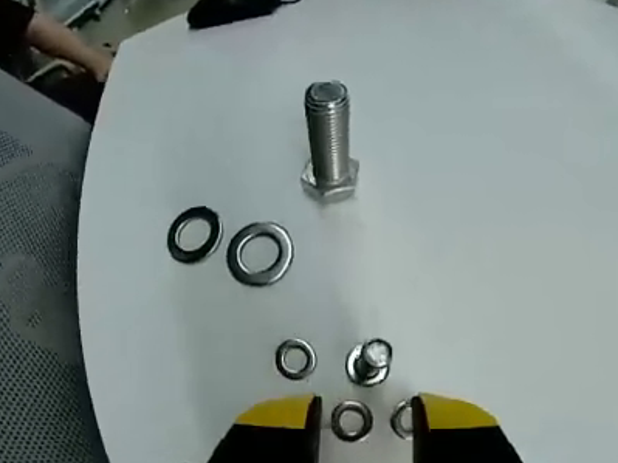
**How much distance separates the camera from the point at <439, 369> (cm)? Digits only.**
13.8

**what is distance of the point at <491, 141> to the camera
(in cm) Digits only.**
20.0

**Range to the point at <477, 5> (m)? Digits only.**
0.321

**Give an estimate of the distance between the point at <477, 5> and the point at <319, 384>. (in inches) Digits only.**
18.7

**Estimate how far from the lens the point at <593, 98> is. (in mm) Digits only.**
225

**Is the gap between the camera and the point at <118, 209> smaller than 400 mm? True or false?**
true

